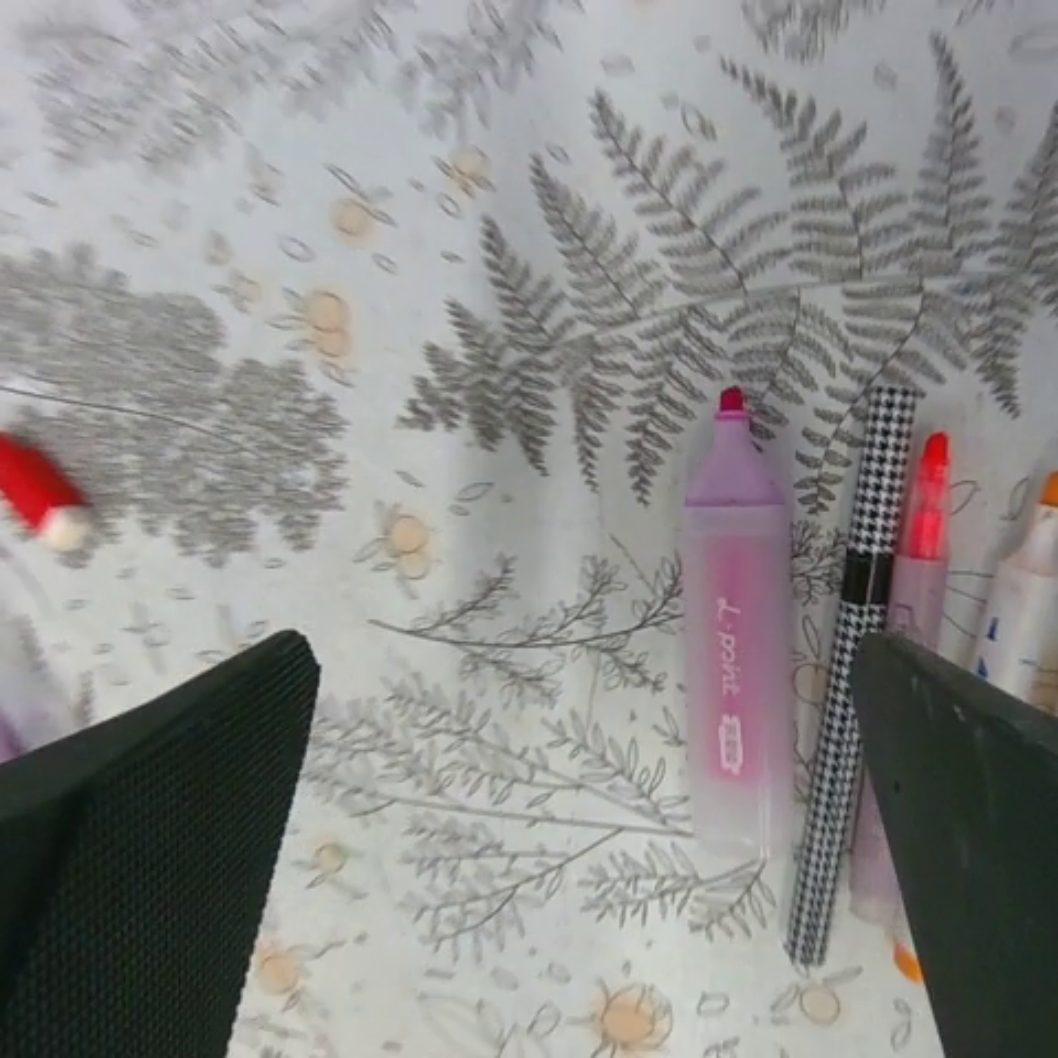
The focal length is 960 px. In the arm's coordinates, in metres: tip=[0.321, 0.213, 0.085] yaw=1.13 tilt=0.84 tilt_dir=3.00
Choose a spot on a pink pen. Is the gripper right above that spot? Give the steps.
Pink pen: at (735, 556)
Spot straight below the gripper: (683, 598)
Error right in the picture ≈ 0.013 m
Error up in the picture ≈ 0.010 m
Picture right, in the arm's axes = (cos(yaw), sin(yaw)) = (cos(1.13), sin(1.13)) = (0.427, 0.904)
Picture up, in the arm's axes = (-sin(yaw), cos(yaw)) = (-0.904, 0.427)
Move = error right × picture right + error up × picture up = 0.013 × (0.427, 0.904) + 0.010 × (-0.904, 0.427) = (-0.003, 0.016) m
Goal = tip + move = (0.321, 0.213) + (-0.003, 0.016) = (0.318, 0.229) m
Distance to move = √((-0.003)² + 0.016²) = 0.016 m
Lined up (within 0.02 m)? 0.016 < 0.02, so yes
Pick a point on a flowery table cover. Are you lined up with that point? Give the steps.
Flowery table cover: at (358, 258)
Spot straight below the gripper: (683, 598)
Error right in the picture ≈ -0.083 m
Error up in the picture ≈ 0.082 m
Picture right, in the arm's axes = (cos(yaw), sin(yaw)) = (cos(1.13), sin(1.13)) = (0.427, 0.904)
Picture up, in the arm's axes = (-sin(yaw), cos(yaw)) = (-0.904, 0.427)
Move = error right × picture right + error up × picture up = -0.083 × (0.427, 0.904) + 0.082 × (-0.904, 0.427) = (-0.110, -0.040) m
Goal = tip + move = (0.321, 0.213) + (-0.110, -0.040) = (0.211, 0.173) m
Distance to move = √((-0.110)² + (-0.040)²) = 0.117 m
Lined up (within 0.02 m)? 0.117 ≥ 0.02, so no
